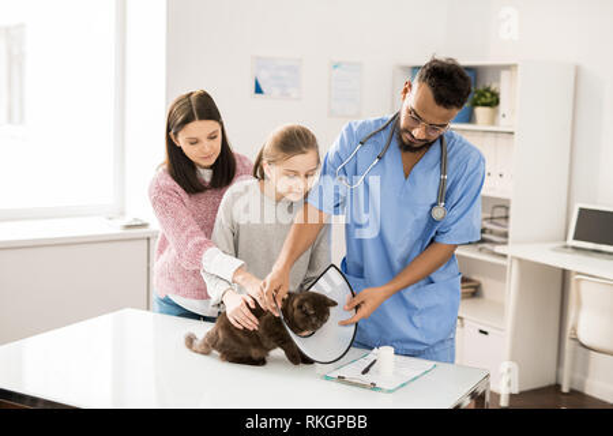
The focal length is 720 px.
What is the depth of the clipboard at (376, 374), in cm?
160.5
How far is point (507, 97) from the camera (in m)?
3.729
